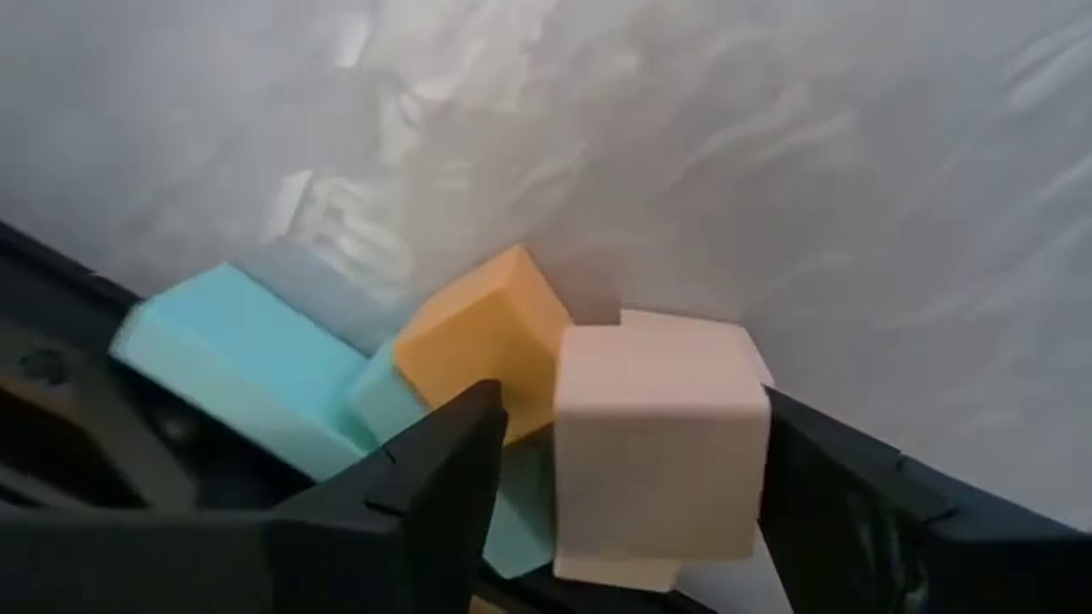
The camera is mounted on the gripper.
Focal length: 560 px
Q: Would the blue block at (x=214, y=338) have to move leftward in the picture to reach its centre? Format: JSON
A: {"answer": "no"}
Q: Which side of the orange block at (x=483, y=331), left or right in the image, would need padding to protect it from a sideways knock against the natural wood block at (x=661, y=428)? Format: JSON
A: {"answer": "right"}
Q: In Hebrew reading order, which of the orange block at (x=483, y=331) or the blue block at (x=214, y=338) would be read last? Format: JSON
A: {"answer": "the blue block"}
